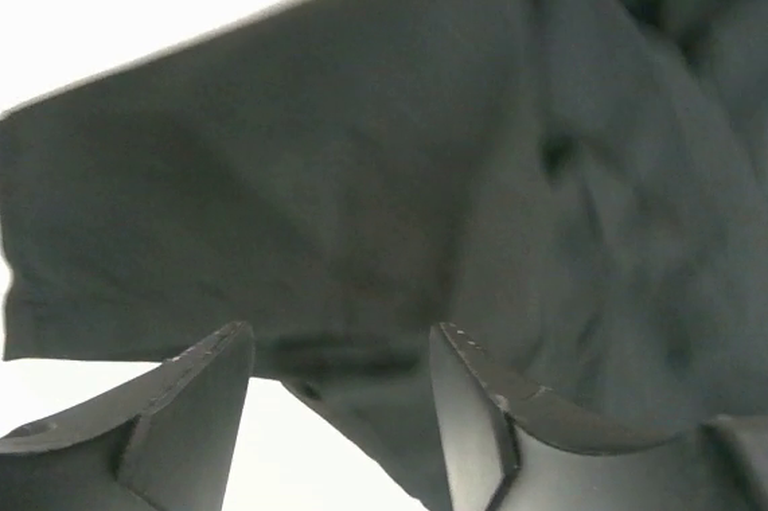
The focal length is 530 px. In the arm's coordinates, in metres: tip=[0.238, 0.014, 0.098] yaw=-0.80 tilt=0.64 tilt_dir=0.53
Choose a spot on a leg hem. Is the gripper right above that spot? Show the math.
Leg hem: at (14, 242)
Spot straight below the gripper: (321, 264)
Error right in the image ≈ -0.120 m
Error up in the image ≈ 0.016 m
Image right, in the arm's axes = (cos(yaw), sin(yaw)) = (cos(-0.80), sin(-0.80)) = (0.697, -0.717)
Image up, in the arm's axes = (-sin(yaw), cos(yaw)) = (0.717, 0.697)
Move = error right × image right + error up × image up = -0.120 × (0.697, -0.717) + 0.016 × (0.717, 0.697) = (-0.072, 0.097) m
New position = tip + move = (0.238, 0.014) + (-0.072, 0.097) = (0.166, 0.111) m
Distance to move = √((-0.072)² + 0.097²) = 0.121 m
Lined up (within 0.02 m)? 0.121 ≥ 0.02, so no
